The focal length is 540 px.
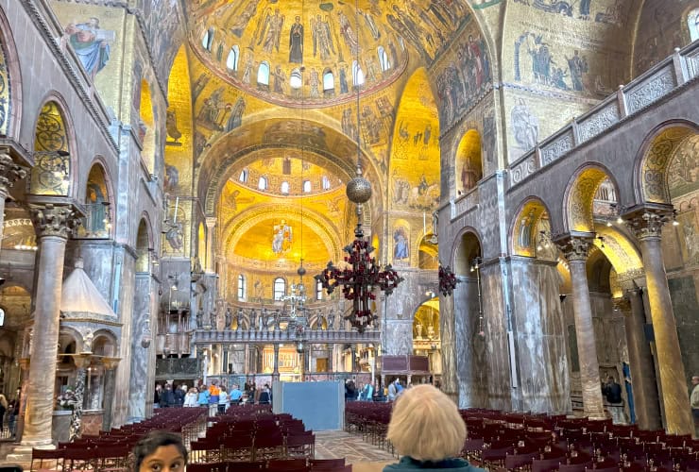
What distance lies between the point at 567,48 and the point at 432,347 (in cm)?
1855

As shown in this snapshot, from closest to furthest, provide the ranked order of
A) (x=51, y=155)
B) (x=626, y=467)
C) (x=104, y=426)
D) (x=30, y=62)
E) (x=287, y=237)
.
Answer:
(x=626, y=467), (x=30, y=62), (x=51, y=155), (x=104, y=426), (x=287, y=237)

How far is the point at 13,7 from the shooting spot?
279 inches

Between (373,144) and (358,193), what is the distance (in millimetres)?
15593

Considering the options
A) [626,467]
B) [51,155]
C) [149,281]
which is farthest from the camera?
[149,281]

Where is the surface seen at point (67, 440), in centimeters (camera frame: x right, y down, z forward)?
(-483, 350, 928)

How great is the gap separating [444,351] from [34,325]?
1242cm

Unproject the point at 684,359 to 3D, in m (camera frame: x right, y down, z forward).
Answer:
(8.67, 3.19, 14.04)

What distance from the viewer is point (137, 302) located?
1497cm

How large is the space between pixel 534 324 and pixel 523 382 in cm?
156

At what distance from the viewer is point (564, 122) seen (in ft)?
54.2

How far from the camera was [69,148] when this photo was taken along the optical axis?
9.49 meters

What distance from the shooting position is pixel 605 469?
4.55 meters

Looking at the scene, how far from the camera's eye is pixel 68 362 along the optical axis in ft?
34.3

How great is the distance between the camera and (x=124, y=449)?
6.09 metres

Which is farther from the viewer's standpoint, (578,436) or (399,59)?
(399,59)

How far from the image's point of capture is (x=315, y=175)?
36.3 metres

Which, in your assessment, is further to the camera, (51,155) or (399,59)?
(399,59)

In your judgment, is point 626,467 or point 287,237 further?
point 287,237

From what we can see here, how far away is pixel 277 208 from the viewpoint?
3662 cm

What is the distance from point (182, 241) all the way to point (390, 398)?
11251 mm

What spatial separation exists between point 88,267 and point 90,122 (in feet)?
10.4

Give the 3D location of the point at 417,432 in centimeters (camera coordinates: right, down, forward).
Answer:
(22, 63, 173)
